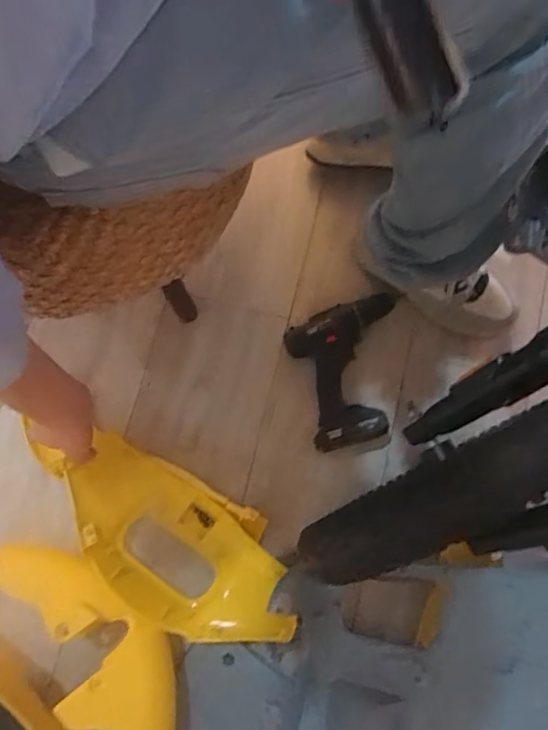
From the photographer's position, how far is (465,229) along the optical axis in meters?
0.57

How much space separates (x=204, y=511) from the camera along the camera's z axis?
719 millimetres

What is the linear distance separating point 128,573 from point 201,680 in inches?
7.20

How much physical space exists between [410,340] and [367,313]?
8.9 cm

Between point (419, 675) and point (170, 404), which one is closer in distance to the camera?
point (419, 675)

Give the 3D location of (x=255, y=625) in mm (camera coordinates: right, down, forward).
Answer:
(-23, 339, 642)

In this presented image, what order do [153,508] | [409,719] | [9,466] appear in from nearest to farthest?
[409,719] < [153,508] < [9,466]

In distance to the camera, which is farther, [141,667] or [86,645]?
[86,645]

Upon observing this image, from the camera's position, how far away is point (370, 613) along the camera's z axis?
0.72 meters

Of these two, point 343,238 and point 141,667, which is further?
point 343,238

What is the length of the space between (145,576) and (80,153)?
0.54 metres

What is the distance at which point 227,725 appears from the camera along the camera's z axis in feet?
2.12

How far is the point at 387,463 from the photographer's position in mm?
751

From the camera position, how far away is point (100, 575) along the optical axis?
2.109ft

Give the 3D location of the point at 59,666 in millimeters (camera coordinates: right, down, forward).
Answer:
(-301, 423, 699)

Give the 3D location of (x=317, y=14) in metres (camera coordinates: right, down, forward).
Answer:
(0.027, -0.212, 0.315)

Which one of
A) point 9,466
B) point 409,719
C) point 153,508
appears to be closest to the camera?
point 409,719

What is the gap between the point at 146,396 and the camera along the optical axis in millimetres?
785

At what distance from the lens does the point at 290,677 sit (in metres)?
0.67

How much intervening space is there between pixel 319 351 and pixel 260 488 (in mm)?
223

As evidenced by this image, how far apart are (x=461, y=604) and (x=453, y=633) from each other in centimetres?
3.8

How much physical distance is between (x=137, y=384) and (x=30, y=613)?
14.37 inches

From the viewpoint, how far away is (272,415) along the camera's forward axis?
765 millimetres
